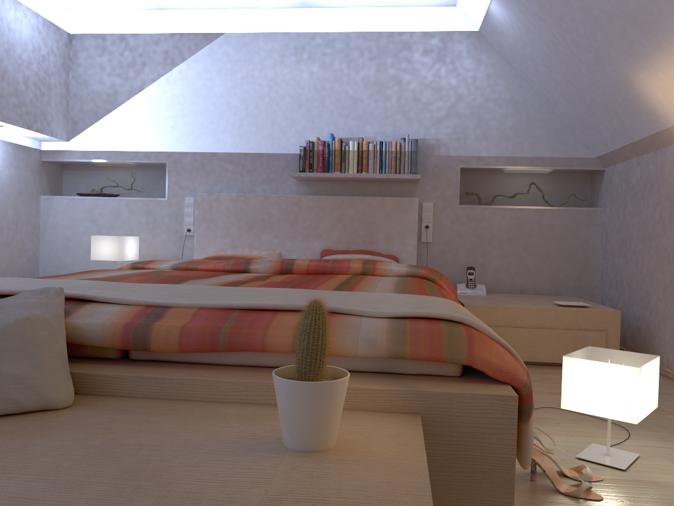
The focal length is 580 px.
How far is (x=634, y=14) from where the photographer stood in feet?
8.44

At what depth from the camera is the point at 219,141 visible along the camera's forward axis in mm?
4412

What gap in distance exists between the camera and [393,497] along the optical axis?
868 mm

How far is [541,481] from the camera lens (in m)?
1.69

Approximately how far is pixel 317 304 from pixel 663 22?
88.8 inches

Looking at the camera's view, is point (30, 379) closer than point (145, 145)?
Yes

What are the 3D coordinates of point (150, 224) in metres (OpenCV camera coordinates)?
(-1.43, -0.22, 4.48)

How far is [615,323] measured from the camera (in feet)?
10.7

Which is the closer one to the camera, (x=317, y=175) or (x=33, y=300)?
(x=33, y=300)

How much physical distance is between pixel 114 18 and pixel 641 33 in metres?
3.67

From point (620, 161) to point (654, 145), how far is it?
0.55 m

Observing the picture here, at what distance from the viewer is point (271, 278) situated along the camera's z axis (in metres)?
2.76

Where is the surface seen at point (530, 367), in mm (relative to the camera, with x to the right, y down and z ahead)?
(1073, 636, 3231)

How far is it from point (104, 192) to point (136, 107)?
810mm

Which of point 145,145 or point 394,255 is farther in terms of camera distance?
point 145,145

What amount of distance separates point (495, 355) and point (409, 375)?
212 mm

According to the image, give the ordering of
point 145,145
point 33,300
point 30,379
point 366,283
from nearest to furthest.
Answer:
point 30,379, point 33,300, point 366,283, point 145,145

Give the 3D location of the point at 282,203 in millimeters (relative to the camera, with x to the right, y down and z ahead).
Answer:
(-402, -359, 4271)

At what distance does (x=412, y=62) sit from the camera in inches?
167

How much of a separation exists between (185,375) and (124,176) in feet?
12.6

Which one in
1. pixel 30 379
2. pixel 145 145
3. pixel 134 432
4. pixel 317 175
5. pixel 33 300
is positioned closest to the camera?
pixel 134 432

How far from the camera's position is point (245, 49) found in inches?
172

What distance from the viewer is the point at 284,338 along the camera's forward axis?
140 cm
